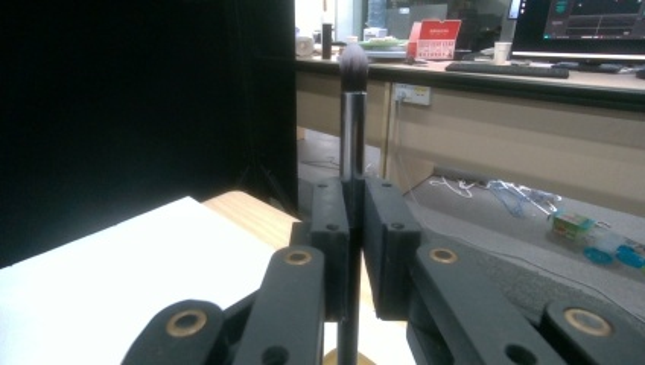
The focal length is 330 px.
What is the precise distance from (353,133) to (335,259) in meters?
0.04

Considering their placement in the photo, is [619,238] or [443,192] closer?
[619,238]

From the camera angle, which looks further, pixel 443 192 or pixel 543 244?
pixel 443 192

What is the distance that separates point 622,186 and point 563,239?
566 mm

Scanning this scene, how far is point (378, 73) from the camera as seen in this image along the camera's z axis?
1.09m

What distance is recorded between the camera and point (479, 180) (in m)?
2.16

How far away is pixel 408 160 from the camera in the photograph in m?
1.86

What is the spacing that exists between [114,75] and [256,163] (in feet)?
2.13

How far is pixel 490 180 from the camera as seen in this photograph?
213.9cm

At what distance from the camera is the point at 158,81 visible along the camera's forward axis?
41.82 inches

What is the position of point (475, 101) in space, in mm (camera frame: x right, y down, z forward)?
(630, -334, 1353)

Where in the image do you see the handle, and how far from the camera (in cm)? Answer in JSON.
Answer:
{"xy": [350, 137], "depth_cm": 9.7}

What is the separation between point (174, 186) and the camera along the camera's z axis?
47.94 inches

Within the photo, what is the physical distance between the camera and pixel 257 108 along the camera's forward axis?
139.2 cm

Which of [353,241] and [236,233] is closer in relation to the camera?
[353,241]

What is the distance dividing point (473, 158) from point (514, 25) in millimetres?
675

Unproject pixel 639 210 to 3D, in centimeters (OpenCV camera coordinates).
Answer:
(107.6, 9.6, 111.4)

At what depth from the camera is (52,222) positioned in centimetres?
91.2
